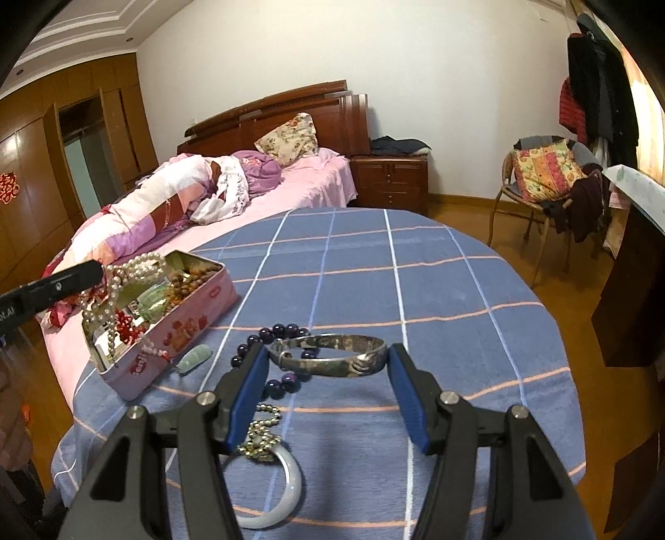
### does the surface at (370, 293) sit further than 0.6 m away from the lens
nope

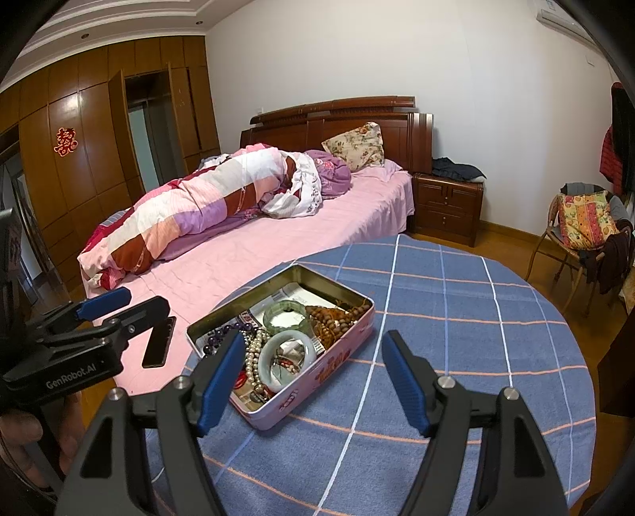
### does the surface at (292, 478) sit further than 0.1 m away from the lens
yep

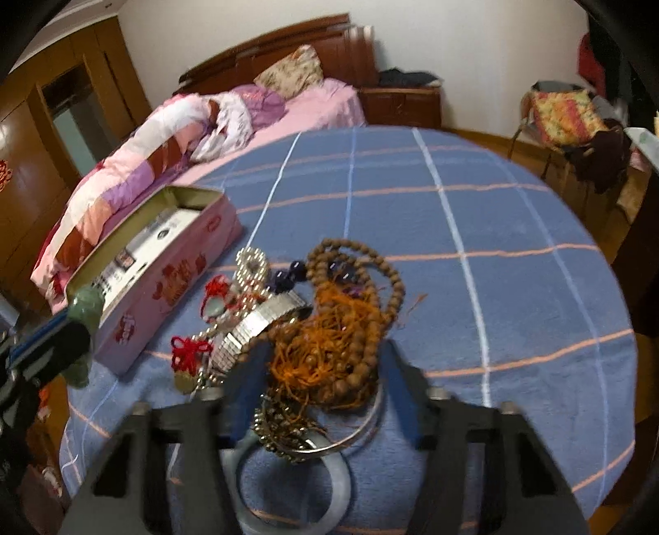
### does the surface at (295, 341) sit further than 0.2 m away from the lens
nope

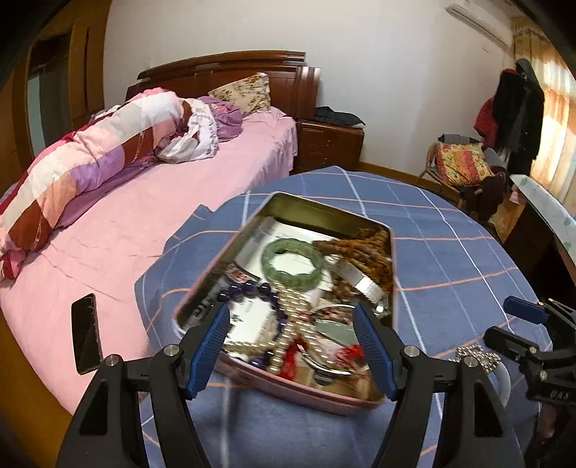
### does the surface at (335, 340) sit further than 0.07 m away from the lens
yep

